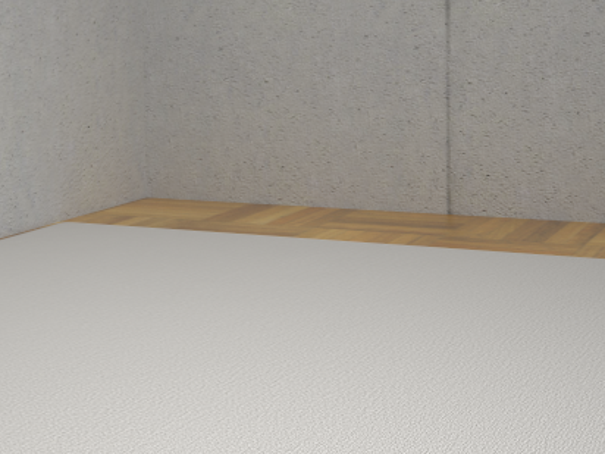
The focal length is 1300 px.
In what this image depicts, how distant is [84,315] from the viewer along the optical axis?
364cm

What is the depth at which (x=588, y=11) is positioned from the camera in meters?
5.01

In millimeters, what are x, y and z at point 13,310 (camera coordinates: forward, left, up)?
(3691, 823, -241)

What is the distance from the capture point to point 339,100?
5449 mm

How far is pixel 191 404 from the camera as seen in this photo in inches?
112

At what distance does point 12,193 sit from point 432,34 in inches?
70.4

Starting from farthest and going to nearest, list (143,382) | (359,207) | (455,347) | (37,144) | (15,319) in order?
(359,207)
(37,144)
(15,319)
(455,347)
(143,382)

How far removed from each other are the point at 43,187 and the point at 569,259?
79.9 inches

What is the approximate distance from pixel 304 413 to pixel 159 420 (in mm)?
305

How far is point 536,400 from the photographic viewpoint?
2.89m

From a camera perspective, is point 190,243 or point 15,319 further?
point 190,243

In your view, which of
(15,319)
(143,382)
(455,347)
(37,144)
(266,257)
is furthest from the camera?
(37,144)

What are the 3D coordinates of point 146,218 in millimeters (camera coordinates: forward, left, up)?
(5306, 639, 35)

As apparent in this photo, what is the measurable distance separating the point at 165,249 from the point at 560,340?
1.68 meters

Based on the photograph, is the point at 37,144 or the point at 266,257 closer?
the point at 266,257

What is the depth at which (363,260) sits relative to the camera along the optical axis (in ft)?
14.4

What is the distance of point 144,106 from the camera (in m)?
5.81

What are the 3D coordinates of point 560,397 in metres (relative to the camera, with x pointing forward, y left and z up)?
(2.91, -0.55, -0.36)

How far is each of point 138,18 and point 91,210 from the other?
0.92 meters

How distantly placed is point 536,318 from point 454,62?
1854 millimetres

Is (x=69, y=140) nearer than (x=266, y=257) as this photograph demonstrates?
No

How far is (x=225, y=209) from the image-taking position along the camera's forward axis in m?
5.52

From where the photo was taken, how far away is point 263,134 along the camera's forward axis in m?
5.61
